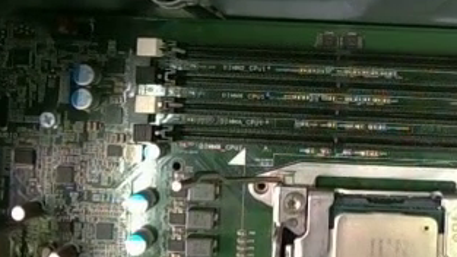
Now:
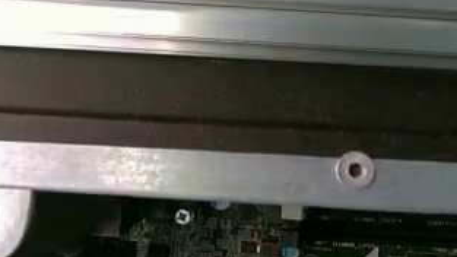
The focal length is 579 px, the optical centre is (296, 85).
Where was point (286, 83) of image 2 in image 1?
out of view
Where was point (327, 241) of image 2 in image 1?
[192, 143]
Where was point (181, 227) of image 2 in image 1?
[47, 130]
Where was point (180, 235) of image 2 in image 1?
[46, 140]
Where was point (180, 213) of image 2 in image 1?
[45, 116]
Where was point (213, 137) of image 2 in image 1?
out of view
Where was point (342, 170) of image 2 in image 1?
out of view
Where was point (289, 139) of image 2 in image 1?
out of view
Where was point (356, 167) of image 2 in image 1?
out of view
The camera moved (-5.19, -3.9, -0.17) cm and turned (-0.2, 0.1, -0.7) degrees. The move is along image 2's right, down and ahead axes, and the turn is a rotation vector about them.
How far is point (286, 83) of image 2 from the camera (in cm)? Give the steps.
Match in image 1: out of view, so can't triangulate
Depth by eye ≈ 7.3 cm
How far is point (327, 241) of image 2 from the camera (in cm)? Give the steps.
Match in image 1: (192, 143)
Lens distortion: small
With the camera's turn undone = (192, 143) rotated by (0.2, -0.1, 0.7) degrees = (190, 140)
Parallax in x = 190 − 327 = -137 px
Pixels from centre = 190 − 296 = -106 px
Depth = (focal length × move right − pixels from centre × move ahead) / parallax = (579 × (-5.19) − (-106) × (-0.17)) / (-137) = (-3005.01 − 18.02) / (-137) = -3023.03 / (-137) = 22.1 cm
